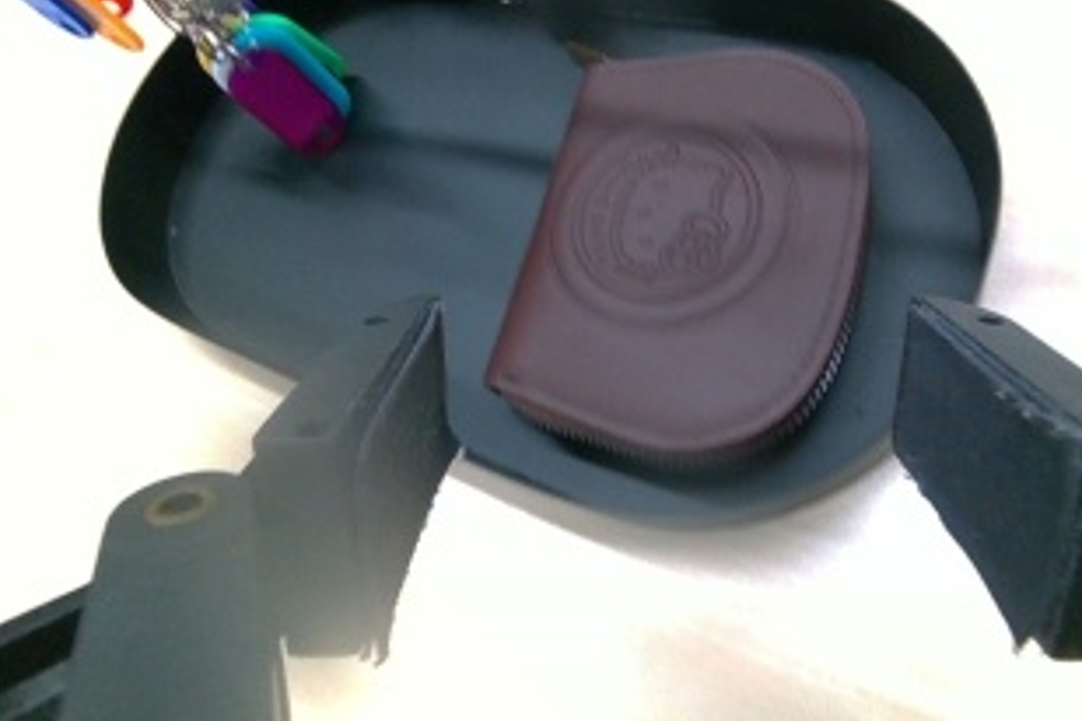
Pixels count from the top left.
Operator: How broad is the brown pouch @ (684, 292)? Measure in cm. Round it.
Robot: 8 centimeters
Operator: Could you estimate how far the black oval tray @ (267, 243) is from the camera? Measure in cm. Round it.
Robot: 27 centimeters
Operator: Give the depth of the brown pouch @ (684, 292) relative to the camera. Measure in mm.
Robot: 183 millimeters
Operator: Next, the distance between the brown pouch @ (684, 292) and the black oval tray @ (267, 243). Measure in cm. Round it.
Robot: 16 centimeters
